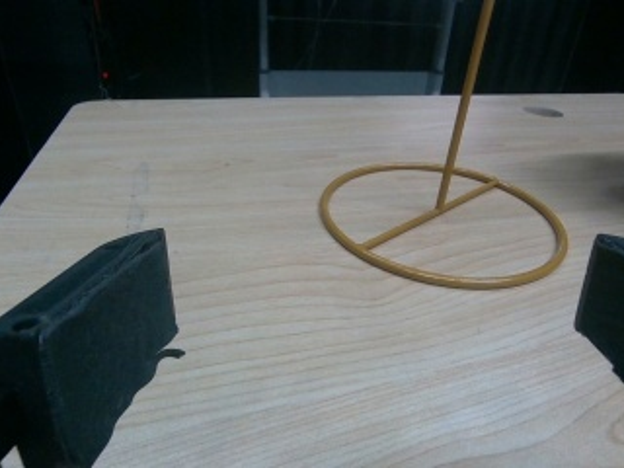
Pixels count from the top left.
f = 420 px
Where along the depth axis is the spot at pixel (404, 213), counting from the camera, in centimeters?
28.4 centimeters
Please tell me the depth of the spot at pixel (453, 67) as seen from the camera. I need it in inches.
70.3 inches
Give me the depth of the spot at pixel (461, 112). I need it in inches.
9.6 inches
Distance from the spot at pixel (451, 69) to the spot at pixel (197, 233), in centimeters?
181.8 centimeters
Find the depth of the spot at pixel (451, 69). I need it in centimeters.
179.0 centimeters
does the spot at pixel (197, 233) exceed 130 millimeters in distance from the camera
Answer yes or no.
yes
